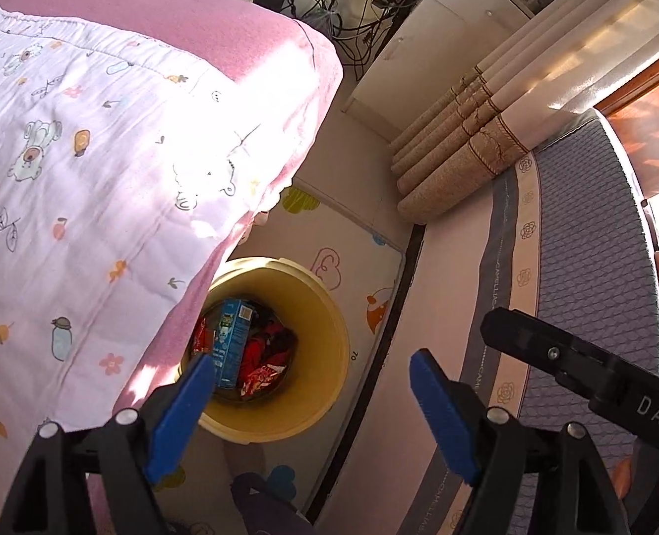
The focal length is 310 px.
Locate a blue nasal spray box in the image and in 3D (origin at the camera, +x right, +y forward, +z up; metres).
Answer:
(233,340), at (-0.188, 0.564, -0.143)

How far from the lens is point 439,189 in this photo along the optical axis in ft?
2.511

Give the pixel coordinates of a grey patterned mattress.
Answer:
(585, 266)

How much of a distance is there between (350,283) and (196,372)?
748 mm

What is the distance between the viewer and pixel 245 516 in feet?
1.380

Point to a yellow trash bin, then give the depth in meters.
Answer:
(322, 320), 0.533 meters

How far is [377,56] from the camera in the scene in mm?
812

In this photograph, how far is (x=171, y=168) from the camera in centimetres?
18.3

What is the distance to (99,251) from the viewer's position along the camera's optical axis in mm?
151

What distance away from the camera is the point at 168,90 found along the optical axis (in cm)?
18.7

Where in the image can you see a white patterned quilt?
(39, 191)

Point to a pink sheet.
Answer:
(213, 8)

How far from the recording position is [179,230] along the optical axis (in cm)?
19.1

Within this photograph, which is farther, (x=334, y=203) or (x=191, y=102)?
(x=334, y=203)

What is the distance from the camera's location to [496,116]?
559 millimetres

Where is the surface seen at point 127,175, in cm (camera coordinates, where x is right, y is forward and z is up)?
(-13.3, 16.3, 6.3)

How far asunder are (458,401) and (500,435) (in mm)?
20

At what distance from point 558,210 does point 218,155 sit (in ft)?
1.747

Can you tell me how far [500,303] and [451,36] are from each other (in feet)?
2.372

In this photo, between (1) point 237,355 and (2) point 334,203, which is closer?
(1) point 237,355

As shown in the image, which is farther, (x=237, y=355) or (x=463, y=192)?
(x=463, y=192)

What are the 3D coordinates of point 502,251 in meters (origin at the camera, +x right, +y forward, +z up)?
(0.331, 0.518, 0.033)
